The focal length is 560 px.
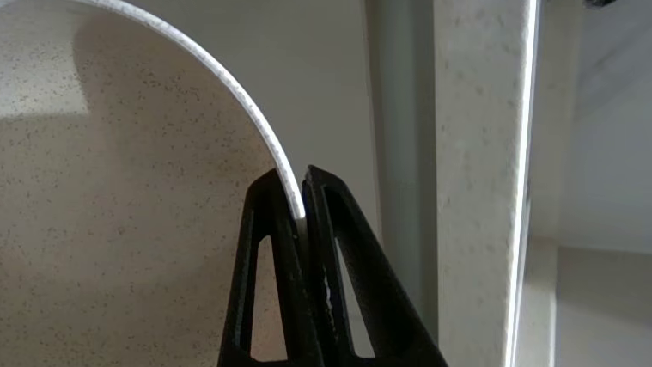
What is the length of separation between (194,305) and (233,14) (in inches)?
6.73

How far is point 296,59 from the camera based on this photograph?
11.29 inches

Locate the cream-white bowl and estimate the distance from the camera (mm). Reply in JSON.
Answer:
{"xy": [35, 247], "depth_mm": 170}

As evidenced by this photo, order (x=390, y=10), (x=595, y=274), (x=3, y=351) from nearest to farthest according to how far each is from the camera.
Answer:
(x=3, y=351), (x=390, y=10), (x=595, y=274)

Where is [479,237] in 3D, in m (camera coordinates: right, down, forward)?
(0.075, 0.027, 0.290)

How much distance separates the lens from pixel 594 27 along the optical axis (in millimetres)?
826

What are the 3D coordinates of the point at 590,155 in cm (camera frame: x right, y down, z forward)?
(39.5, -4.1, 90.5)

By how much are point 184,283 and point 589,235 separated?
884mm

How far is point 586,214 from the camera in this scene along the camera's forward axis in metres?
0.926

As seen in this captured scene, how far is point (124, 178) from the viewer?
169 mm

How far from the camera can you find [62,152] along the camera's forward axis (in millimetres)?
165

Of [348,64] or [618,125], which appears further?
[618,125]

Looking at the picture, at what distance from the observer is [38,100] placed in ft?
0.513

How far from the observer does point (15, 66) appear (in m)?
0.148

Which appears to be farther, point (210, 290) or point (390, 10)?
point (390, 10)

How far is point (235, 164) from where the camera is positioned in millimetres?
157

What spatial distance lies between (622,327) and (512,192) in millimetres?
590

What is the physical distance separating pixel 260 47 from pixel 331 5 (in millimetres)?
43
